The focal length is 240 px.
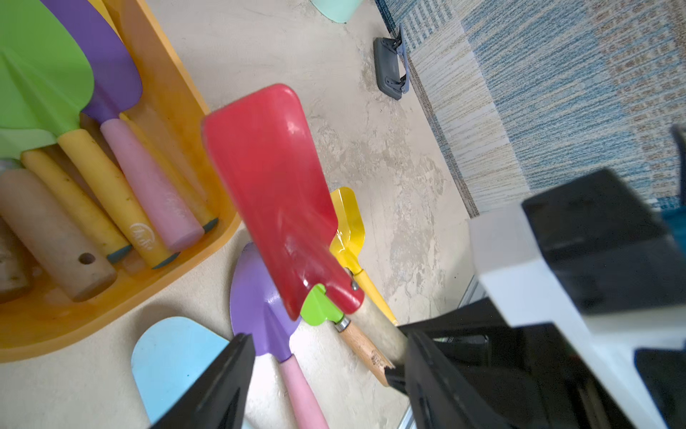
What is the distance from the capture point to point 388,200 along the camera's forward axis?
379 millimetres

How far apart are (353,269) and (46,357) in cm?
25.6

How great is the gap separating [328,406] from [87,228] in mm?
260

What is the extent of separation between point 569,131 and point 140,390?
0.638 metres

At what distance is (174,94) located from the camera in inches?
7.50

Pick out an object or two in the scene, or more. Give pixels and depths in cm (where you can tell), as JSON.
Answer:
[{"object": "yellow-orange storage box", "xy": [167, 92], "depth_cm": 19.5}, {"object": "green shovel", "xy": [40, 74]}]

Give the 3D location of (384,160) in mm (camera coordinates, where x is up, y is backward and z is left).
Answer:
(74, -394, -87)

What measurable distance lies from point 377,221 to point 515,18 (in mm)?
401

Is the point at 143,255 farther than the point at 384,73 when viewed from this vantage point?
No

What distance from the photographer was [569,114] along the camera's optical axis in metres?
0.402

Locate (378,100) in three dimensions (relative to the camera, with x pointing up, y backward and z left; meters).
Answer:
(0.177, -0.419, -0.083)

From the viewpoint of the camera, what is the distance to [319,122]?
0.330 meters

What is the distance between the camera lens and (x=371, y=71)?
0.425 metres

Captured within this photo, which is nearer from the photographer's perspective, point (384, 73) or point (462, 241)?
point (384, 73)

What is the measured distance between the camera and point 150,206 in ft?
0.534

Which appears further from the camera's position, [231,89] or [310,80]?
[310,80]

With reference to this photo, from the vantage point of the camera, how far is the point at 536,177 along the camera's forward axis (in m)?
0.466

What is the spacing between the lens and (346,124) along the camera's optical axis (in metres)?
0.360
